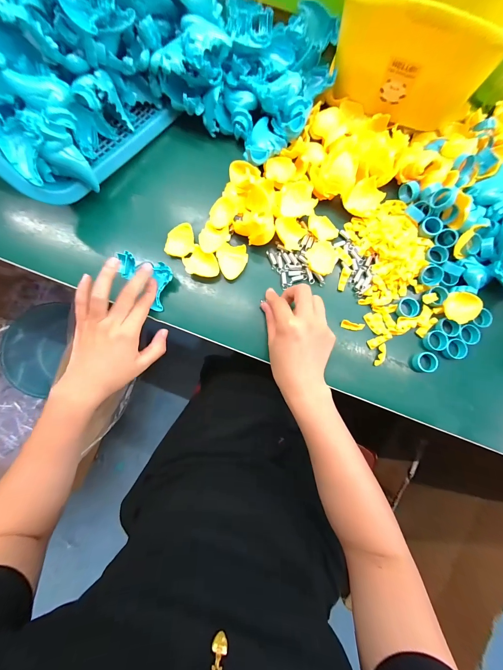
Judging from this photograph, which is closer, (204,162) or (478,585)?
(204,162)

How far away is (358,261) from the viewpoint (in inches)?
13.12

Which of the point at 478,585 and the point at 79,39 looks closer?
the point at 79,39

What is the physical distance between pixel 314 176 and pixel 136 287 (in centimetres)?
26.7

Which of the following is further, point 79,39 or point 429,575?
point 429,575

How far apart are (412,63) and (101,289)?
0.442m

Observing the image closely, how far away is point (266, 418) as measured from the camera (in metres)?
0.409

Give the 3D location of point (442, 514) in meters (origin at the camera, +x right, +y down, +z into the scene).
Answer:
(0.535, 0.504, 0.706)

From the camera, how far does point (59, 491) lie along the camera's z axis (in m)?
0.295

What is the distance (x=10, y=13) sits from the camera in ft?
0.806

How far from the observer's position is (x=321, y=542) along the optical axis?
0.377 m

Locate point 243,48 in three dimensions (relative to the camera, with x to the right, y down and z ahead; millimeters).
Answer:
(-11, -398, 348)

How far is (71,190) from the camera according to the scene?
32.3 centimetres

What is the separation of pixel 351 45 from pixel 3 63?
1.294ft

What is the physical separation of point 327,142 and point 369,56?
9.9 centimetres

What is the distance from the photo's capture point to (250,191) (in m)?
0.332

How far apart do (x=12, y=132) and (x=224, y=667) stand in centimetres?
51.7

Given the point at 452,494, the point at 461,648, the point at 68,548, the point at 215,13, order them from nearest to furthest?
the point at 215,13, the point at 461,648, the point at 452,494, the point at 68,548

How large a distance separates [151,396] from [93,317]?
2.733 feet

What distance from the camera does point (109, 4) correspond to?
0.271 m

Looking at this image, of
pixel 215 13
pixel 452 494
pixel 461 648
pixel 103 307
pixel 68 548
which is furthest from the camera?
pixel 68 548

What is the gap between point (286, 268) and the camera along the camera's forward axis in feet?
1.094

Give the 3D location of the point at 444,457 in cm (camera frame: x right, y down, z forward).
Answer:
(54.9, 35.0, 71.7)
